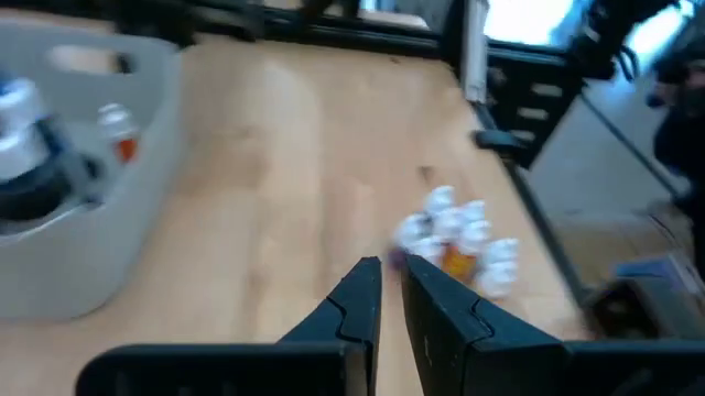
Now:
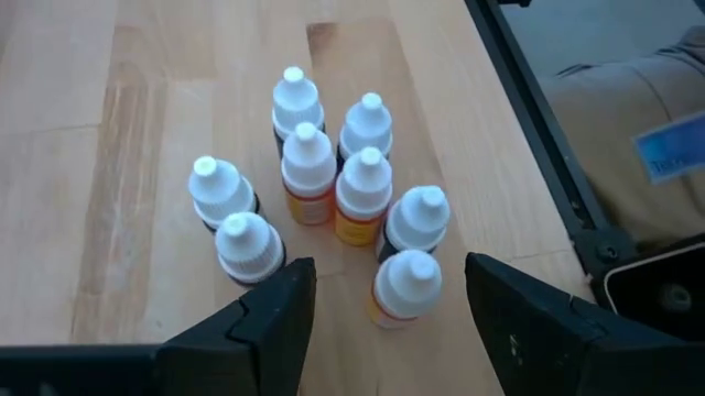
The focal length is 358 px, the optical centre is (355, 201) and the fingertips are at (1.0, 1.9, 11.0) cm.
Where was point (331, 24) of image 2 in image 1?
[432, 167]
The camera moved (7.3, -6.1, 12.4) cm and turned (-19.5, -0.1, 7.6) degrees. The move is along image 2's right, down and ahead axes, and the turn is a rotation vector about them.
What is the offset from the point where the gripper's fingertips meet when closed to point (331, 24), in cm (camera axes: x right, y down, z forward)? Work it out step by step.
In image 1: (432, 167)
Lens distortion: small
Corrected for the turn = (432, 167) rotated by (19.5, 0.1, -7.6) degrees = (426, 23)
Shift in x = 426 − 331 = 95 px
Pixels from centre = 426 − 355 = 71 px
Depth = (focal length × move right − pixels from centre × move ahead) / shift = (358 × 7.3 − 71 × 12.4) / 95 = (2613.4 − 880.4) / 95 = 1733 / 95 = 18.2 cm
Right of the camera = (x − centre x) × depth / focal length = (331 − 355) × 18.2 / 358 = -1.2 cm
Down from the camera = (y − centre y) × depth / focal length = (24 − 201) × 18.2 / 358 = -9.0 cm
From the fingertips = (right, down, depth) − fingertips = (-1.2, -9.0, 18.2) − (1.0, 1.9, 11.0) = (-2.2, -10.9, 7.2) cm
Would the fingertips close on that exact spot? no
